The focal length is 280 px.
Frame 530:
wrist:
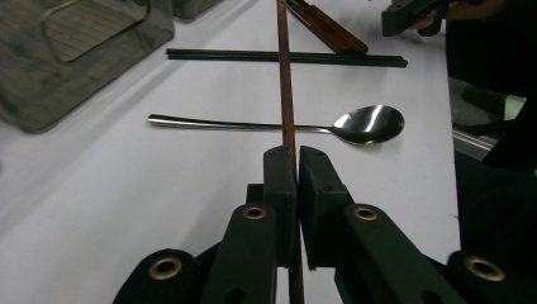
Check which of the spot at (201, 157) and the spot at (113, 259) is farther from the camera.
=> The spot at (201, 157).
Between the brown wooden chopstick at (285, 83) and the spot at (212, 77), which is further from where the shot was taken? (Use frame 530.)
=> The spot at (212, 77).
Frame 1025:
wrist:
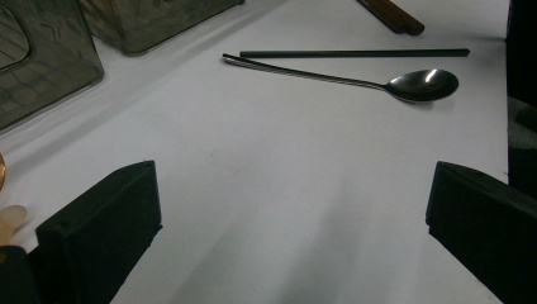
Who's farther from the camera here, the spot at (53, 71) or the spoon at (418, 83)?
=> The spoon at (418, 83).
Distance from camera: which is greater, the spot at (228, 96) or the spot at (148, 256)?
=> The spot at (228, 96).
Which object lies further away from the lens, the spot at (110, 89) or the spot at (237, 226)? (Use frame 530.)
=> The spot at (110, 89).
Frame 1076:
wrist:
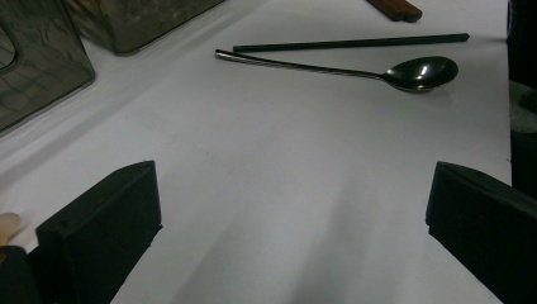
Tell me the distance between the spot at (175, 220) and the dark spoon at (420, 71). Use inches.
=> 7.9 inches.
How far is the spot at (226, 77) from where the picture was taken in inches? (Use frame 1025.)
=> 8.1 inches.
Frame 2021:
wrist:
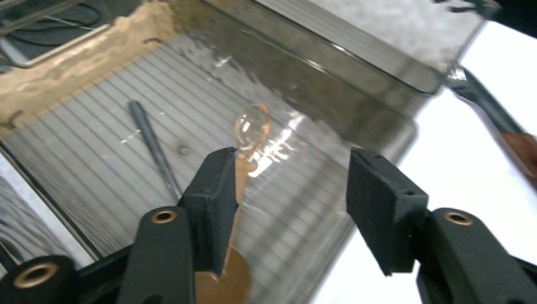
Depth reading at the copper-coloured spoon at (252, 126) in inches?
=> 9.3 inches.
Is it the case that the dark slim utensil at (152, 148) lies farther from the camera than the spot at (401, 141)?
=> Yep.
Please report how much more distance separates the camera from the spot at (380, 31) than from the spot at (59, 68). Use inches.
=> 3.1 inches.
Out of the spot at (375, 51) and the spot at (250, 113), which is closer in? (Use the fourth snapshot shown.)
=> The spot at (250, 113).
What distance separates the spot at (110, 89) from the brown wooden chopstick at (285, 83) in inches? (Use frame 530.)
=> 5.9 inches.
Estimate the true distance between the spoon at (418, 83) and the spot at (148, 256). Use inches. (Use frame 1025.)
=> 8.6 inches.
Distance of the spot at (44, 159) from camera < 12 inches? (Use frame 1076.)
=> Yep.
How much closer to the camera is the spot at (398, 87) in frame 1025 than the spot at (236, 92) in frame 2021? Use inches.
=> 1.4 inches.
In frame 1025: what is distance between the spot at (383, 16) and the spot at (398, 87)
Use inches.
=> 5.2 inches.
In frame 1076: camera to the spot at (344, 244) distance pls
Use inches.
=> 5.2 inches.
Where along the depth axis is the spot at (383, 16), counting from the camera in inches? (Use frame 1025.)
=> 11.9 inches.
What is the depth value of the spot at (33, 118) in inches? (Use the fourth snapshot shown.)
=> 8.9 inches.
